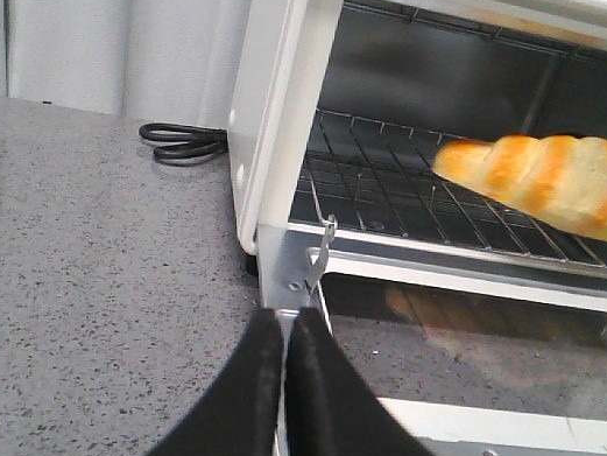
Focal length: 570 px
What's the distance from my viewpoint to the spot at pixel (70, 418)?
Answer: 0.240 m
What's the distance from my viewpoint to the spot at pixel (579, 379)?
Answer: 0.344 m
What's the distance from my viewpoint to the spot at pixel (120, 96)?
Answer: 0.569 m
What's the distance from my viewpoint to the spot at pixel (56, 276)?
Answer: 0.319 m
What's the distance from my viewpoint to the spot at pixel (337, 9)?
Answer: 0.281 m
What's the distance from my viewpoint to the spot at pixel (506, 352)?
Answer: 0.351 m
